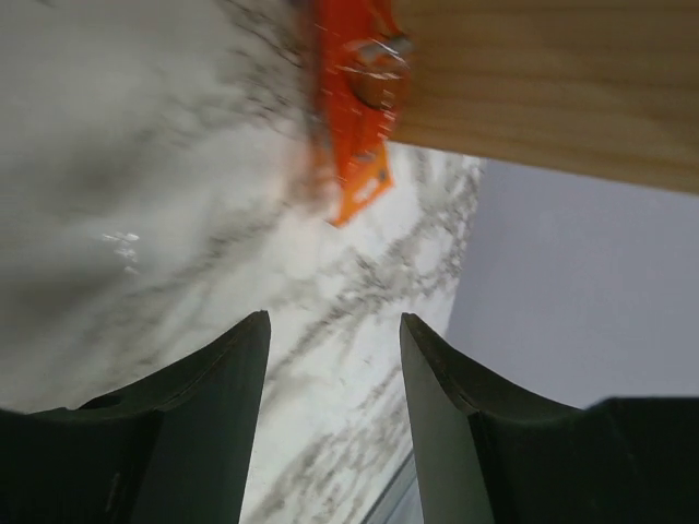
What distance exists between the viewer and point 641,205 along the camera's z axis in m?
0.495

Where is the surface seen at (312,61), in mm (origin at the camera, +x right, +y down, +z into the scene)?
(-18, -95, 196)

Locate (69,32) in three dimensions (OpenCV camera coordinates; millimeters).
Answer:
(-74, -62, 111)

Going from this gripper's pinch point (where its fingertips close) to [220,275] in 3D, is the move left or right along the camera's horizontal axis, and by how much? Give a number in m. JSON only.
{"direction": "left", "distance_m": 0.051}

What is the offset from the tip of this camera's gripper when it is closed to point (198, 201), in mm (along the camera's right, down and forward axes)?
(-53, -44, 15)

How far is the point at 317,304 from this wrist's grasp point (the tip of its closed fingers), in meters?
0.119

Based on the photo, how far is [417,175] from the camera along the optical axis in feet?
1.136

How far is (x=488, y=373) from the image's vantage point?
3.57 inches

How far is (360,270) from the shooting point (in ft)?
1.005

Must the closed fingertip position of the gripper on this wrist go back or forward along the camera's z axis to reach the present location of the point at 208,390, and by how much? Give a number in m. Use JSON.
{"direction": "back", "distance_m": 0.062}

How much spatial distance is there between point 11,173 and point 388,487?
0.601 meters

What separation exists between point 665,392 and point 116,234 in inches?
25.02

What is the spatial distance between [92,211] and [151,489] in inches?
3.80

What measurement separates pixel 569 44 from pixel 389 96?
0.286 feet

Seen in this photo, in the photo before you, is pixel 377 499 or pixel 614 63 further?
pixel 377 499

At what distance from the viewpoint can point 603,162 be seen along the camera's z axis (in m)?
0.201

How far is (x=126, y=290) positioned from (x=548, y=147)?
0.200m

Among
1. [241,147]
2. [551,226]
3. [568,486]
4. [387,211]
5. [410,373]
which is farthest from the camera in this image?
[551,226]

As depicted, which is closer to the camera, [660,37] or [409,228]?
[660,37]

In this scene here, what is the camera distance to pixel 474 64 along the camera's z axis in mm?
221

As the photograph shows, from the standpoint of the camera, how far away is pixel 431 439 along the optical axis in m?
0.094

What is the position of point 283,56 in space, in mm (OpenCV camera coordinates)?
(-29, -89, 180)

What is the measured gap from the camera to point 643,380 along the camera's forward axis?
0.541 meters

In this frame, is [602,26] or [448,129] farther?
[448,129]

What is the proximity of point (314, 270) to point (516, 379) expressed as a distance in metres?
0.486

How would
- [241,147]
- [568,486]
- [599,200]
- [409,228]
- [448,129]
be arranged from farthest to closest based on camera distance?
[599,200] → [409,228] → [448,129] → [241,147] → [568,486]

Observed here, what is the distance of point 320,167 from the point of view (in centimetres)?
22.6
